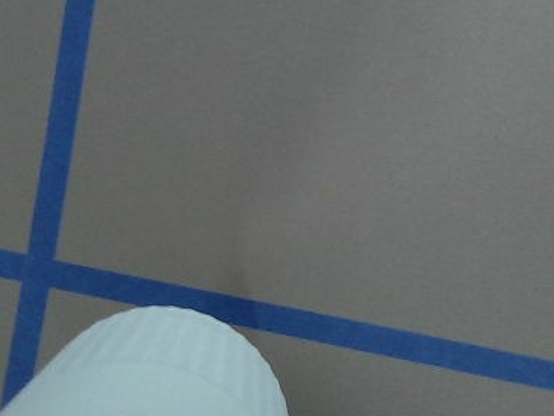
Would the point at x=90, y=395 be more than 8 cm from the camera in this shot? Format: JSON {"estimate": true}
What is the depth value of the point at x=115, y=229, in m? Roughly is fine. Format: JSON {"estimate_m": 0.24}
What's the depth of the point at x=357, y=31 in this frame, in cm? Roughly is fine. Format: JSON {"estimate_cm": 24}
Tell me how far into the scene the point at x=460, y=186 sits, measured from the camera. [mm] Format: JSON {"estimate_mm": 243}
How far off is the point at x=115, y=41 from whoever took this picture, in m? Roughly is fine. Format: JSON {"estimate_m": 0.24}
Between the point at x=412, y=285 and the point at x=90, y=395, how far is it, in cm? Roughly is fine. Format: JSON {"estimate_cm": 15}
